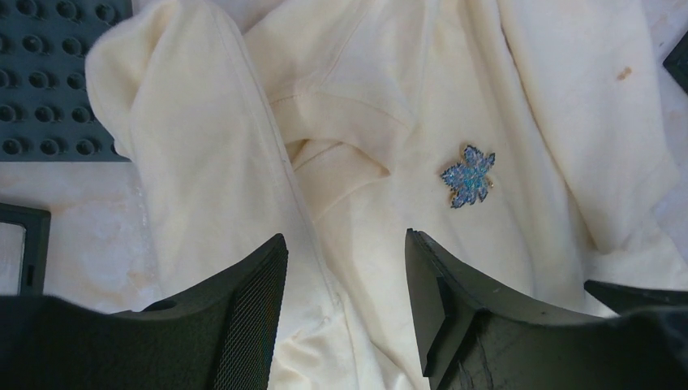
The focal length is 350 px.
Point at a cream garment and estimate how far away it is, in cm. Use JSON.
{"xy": [175, 93], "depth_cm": 16.9}
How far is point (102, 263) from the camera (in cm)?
20.3
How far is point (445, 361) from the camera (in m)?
0.098
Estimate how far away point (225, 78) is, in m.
0.171
